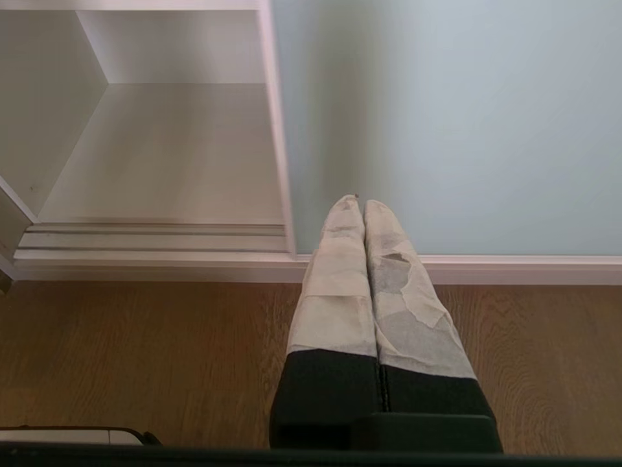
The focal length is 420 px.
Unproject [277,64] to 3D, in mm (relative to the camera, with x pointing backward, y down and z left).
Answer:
(-515, -208, 40)

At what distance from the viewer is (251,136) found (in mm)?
1063

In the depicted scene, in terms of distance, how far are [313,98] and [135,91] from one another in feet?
2.690

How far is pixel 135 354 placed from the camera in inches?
31.91

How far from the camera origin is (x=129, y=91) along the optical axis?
3.848 ft

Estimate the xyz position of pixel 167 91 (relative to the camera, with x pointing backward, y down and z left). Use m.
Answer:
(-1.177, -0.396, 0.399)

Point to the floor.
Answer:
[99,363]

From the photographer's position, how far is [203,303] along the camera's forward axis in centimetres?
87.5

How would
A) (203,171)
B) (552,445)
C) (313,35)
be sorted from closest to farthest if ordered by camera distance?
(313,35) → (552,445) → (203,171)

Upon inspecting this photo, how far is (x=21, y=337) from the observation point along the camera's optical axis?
830mm

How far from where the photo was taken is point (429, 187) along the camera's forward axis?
68.8cm

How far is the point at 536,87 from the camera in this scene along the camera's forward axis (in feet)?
1.756

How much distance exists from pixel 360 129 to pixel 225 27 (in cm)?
66.7

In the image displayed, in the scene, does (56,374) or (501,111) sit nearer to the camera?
(501,111)

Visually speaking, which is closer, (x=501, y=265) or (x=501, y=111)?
(x=501, y=111)

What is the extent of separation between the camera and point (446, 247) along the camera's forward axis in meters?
0.826

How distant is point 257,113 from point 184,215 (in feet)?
1.211

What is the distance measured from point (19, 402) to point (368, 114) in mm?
786
